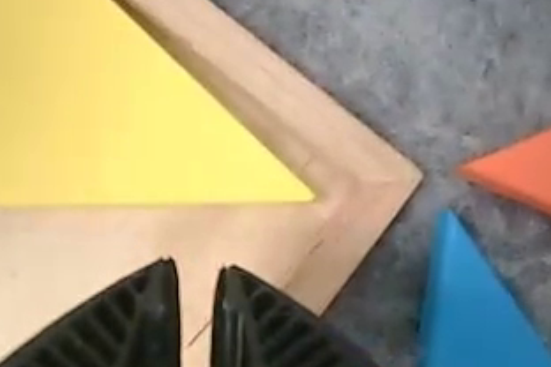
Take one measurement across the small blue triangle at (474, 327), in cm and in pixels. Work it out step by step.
Actual span ≈ 2.4 cm
Endpoints: (420, 363), (517, 299)
Span in the image = √((517 - 420)² + (363 - 299)²) = 116 px
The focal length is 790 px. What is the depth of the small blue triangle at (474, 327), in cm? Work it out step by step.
Distance = focal length × actual span / span in the image = 790 × 2.4 / 116 = 16.3 cm
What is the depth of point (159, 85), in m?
0.165
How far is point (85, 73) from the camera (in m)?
0.164
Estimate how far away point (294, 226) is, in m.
0.170
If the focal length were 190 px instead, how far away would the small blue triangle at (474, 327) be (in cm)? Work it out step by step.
Distance = focal length × actual span / span in the image = 190 × 2.4 / 116 = 3.9 cm
